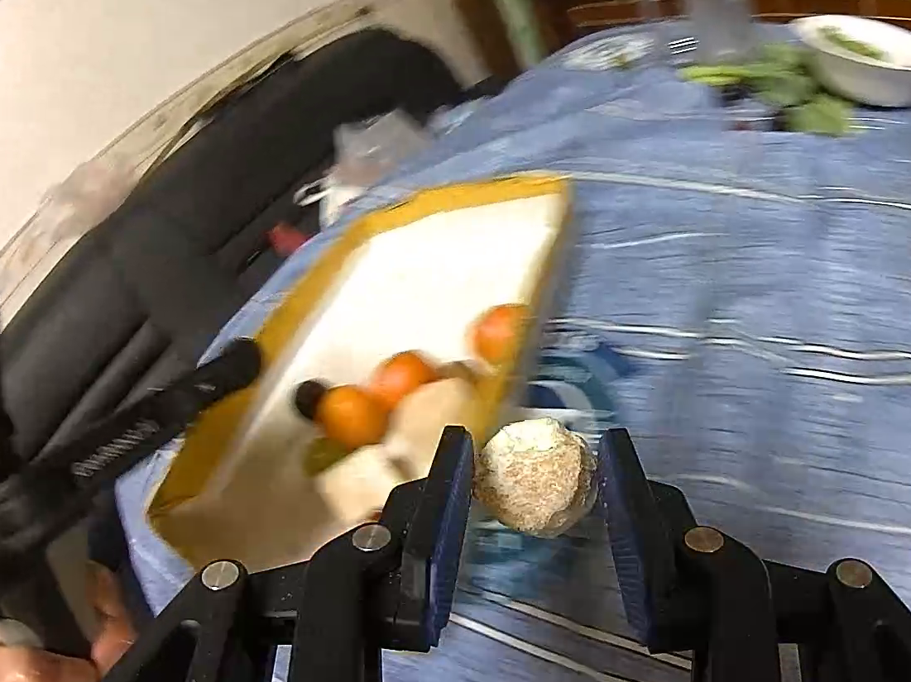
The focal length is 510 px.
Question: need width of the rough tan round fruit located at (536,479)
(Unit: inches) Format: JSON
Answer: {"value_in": 1.2}

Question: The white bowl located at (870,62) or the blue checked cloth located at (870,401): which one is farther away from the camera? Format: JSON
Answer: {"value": "white bowl"}

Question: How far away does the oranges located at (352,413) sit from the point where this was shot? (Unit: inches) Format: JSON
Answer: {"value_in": 9.6}

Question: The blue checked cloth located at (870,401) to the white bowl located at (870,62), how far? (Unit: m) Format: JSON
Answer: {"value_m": 0.299}

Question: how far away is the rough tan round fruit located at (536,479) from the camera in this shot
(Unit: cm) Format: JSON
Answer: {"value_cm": 11.8}

